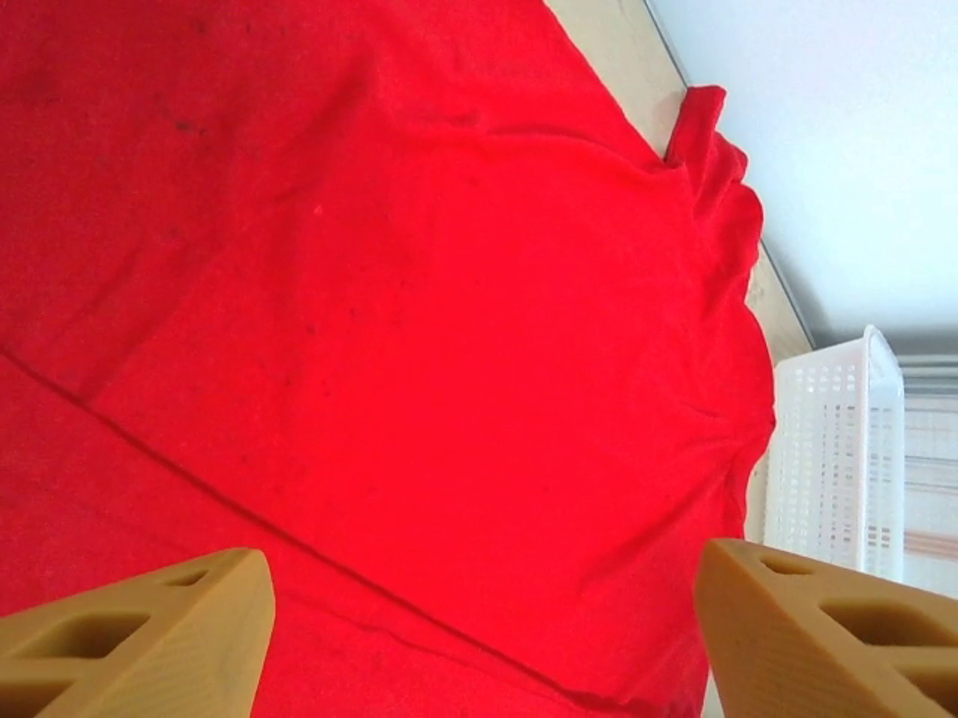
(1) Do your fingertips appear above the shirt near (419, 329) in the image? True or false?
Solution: False.
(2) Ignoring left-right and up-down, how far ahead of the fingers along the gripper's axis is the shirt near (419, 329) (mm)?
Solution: 193 millimetres ahead.
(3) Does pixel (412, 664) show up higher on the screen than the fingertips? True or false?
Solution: False.
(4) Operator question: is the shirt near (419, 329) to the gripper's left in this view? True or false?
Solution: true
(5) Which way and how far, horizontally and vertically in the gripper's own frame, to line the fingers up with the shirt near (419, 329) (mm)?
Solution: It's 28 millimetres left and 42 millimetres down.
